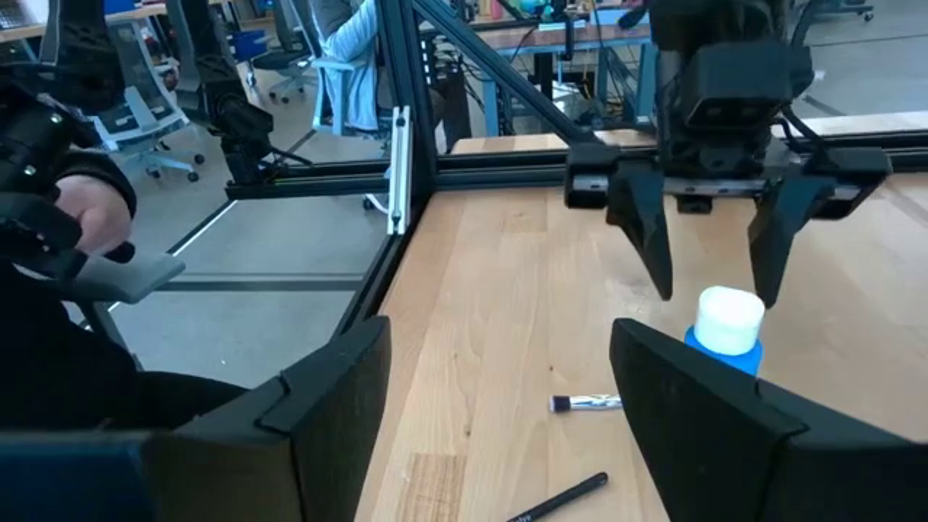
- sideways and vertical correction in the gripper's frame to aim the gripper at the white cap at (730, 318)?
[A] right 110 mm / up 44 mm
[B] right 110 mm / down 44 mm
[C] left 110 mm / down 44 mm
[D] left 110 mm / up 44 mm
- B
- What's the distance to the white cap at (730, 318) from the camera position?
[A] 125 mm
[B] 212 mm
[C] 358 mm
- B
